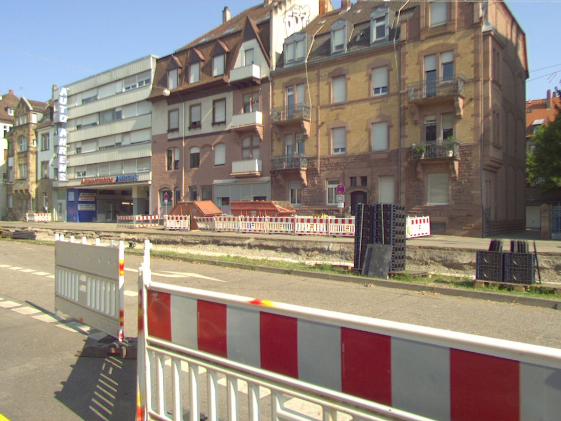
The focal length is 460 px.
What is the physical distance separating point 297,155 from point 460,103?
1066 cm

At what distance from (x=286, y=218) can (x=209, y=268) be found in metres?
17.2

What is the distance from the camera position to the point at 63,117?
5371cm

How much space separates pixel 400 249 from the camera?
29.2 feet

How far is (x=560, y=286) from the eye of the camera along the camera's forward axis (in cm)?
683

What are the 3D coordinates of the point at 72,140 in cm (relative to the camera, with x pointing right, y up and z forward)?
(-2444, 799, 5224)

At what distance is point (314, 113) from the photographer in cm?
3247

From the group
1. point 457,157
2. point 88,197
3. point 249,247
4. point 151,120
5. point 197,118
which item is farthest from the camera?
point 88,197

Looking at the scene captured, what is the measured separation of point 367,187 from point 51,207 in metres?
42.6

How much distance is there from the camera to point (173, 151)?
41.8 meters

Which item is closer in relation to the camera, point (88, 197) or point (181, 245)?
point (181, 245)

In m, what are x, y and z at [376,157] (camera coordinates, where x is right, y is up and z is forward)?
(6.02, 3.31, 29.91)

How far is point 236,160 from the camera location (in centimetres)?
3697

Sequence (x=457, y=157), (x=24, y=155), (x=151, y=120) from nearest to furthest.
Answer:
(x=457, y=157) < (x=151, y=120) < (x=24, y=155)

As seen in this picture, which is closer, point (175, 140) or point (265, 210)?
point (265, 210)

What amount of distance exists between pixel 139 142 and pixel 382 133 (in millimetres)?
25378

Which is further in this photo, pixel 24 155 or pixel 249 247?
pixel 24 155

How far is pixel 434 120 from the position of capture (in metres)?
27.7

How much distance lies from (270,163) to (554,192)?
28.2 meters

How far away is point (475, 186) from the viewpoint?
2628cm

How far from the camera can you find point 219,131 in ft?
125

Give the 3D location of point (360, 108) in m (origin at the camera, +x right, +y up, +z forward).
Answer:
(5.17, 6.43, 30.55)

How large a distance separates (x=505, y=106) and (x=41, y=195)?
52424 mm
